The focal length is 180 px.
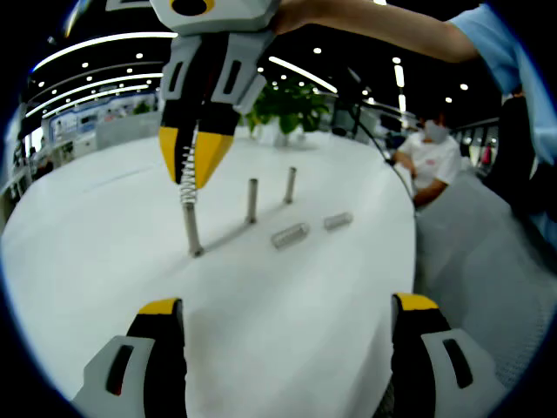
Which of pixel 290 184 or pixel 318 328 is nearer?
pixel 318 328

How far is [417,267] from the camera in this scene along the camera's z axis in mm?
213

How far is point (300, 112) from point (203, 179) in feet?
2.042

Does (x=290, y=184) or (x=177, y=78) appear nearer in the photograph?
(x=177, y=78)

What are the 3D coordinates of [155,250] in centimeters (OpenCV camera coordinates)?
(-14.1, 4.1, 16.4)

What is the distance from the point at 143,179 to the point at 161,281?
0.945 ft

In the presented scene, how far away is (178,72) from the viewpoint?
90mm

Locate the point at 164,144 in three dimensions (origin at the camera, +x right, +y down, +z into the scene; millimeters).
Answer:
(-92, -52, 113)

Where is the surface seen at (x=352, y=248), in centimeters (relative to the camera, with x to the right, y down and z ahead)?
(8.7, 4.5, 21.9)

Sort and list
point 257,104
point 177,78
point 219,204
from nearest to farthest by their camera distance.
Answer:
point 177,78
point 219,204
point 257,104

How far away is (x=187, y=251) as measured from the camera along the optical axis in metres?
0.175

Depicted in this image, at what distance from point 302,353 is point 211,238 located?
0.506 feet

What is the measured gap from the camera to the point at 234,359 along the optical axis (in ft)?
0.308

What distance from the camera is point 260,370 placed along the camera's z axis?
90 mm

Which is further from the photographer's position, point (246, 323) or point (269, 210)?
point (269, 210)

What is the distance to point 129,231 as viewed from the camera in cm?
17.6

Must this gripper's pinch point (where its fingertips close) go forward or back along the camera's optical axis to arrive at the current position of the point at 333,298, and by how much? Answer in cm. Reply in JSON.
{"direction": "forward", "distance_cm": 3.7}

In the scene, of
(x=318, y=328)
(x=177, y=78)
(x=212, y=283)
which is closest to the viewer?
(x=177, y=78)

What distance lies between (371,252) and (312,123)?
637 mm

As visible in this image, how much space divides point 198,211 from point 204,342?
0.183m

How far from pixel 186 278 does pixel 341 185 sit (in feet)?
1.238

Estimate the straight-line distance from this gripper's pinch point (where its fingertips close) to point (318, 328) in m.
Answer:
0.042

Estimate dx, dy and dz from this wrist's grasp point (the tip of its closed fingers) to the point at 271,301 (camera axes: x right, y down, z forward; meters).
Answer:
(-0.014, 0.016, 0.028)

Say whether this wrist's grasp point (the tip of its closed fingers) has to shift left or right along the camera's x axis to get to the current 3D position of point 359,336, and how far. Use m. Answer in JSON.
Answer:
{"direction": "right", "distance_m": 0.059}

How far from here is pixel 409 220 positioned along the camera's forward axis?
314mm

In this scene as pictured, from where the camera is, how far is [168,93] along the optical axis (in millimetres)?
97

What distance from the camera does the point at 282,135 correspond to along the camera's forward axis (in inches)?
27.24
